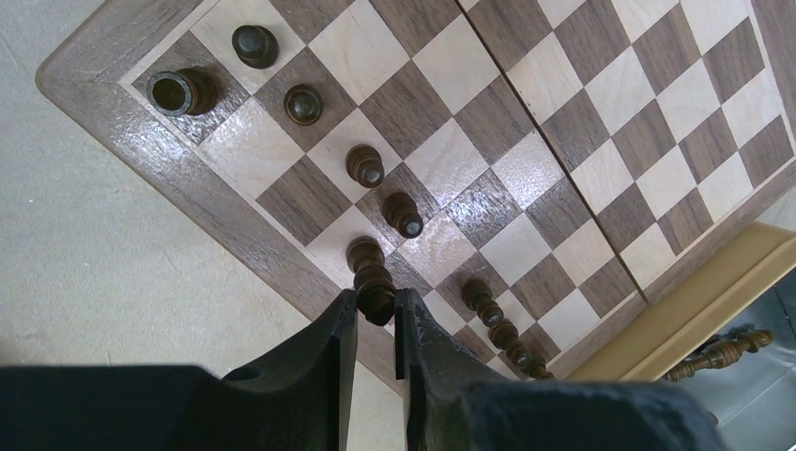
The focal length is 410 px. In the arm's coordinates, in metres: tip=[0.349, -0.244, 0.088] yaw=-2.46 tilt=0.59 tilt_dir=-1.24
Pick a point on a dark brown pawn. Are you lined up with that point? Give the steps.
Dark brown pawn: at (402, 215)
Going straight down, the gripper lands at: (382, 297)
Offset right in the picture ~ 0.013 m
Offset up in the picture ~ 0.024 m
Picture right, in the arm's axes = (cos(yaw), sin(yaw)) = (cos(-2.46), sin(-2.46)) = (-0.777, -0.630)
Picture up, in the arm's axes = (-sin(yaw), cos(yaw)) = (0.630, -0.777)
Move = offset right * picture right + offset up * picture up = 0.013 * (-0.777, -0.630) + 0.024 * (0.630, -0.777) = (0.005, -0.027) m
Target = tip + move = (0.349, -0.244) + (0.005, -0.027) = (0.354, -0.271) m
Length of the move = sqrt(0.005**2 + (-0.027)**2) = 0.027 m
Lined up (within 0.02 m)? 0.027 >= 0.02, so no
